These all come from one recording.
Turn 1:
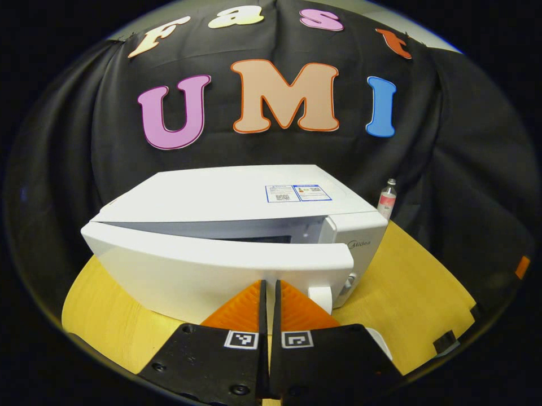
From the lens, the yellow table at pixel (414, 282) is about 29.7 centimeters away.
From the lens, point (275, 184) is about 26.6 centimeters away.
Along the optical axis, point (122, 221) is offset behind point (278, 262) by 3.4 centimeters.
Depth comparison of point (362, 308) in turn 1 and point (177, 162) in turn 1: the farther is point (177, 162) in turn 1.
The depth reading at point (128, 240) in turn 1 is 13.4 centimeters.
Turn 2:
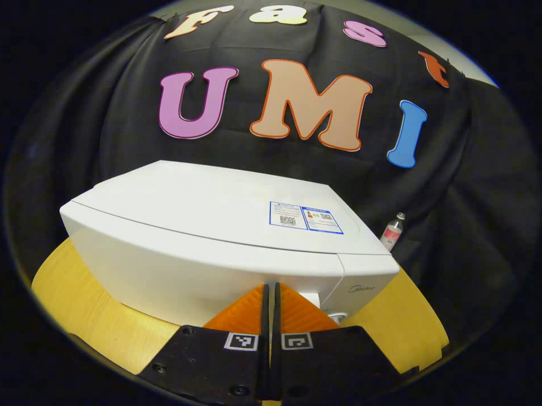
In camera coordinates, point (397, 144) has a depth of 47.0 centimeters.
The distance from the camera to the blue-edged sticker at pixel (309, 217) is 20.1 centimeters.
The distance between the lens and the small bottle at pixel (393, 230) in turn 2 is 45.1 centimeters.
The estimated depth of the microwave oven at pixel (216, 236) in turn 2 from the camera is 13.8 centimeters.
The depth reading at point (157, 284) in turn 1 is 15.4 centimeters.
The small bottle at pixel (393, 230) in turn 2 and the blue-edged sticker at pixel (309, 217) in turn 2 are 41.8 centimeters apart.
